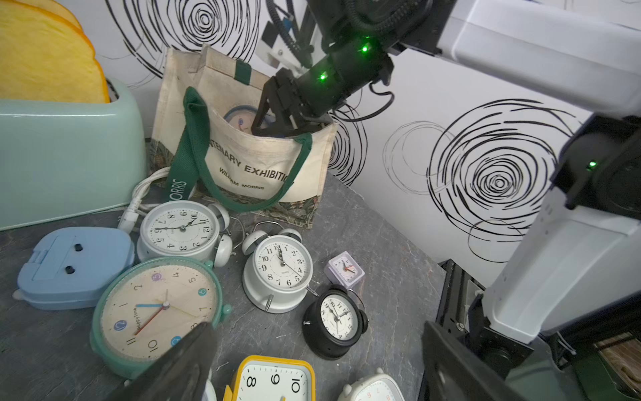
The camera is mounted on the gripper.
farther from viewpoint the spot at (449, 48) vs the canvas bag at pixel (242, 166) ... the canvas bag at pixel (242, 166)
nearer of the spot at (216, 139) and the spot at (489, 62) ... the spot at (489, 62)
Distance (the spot at (469, 157), the canvas bag at pixel (242, 166)) ... 21.5 in
